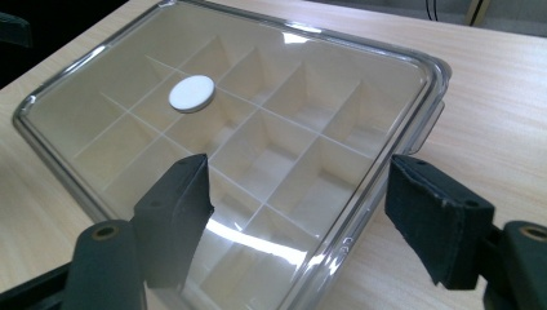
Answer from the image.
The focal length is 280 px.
Tell me how far into the scene the knob located at column 192, row 94 sits, measured from the camera. Round it.
Answer: 20 centimetres
I want to know how far pixel column 407, row 123 is from the camera. Round it.
Answer: 15 centimetres
does pixel column 476, row 34 exceed 20 centimetres in distance from the camera
Answer: Yes
Does pixel column 258, row 74 lie beyond 70 centimetres of the camera?
Answer: No
From the camera, how far is pixel column 355, row 146? Round it.
Answer: 24 centimetres
How far away from the viewer does pixel column 382, row 162 sit? Round it.
Answer: 13 centimetres
Quick one: depth of pixel column 537, row 118? Round it.
Answer: 22 centimetres
Estimate the camera's range to pixel column 365, row 134. Round it.
Answer: 25 centimetres
